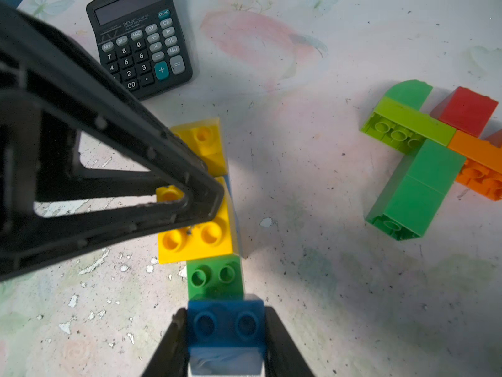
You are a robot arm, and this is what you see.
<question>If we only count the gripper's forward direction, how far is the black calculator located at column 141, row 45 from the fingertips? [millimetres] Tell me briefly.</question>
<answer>282 mm from the fingertips.</answer>
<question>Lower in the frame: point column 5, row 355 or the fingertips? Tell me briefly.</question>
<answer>Point column 5, row 355 is lower in the frame.</answer>
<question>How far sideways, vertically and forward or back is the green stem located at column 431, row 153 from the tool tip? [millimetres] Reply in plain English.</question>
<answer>Looks like 182 mm to the right, 36 mm up and 119 mm forward.</answer>
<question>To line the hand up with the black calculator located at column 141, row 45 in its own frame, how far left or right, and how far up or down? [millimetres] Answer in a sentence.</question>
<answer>The sideways and vertical offset from the gripper's axis to the black calculator located at column 141, row 45 is 112 mm to the left and 129 mm up.</answer>
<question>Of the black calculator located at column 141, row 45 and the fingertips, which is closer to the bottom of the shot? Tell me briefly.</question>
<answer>The fingertips are nearer the bottom of the shot than the black calculator located at column 141, row 45.</answer>
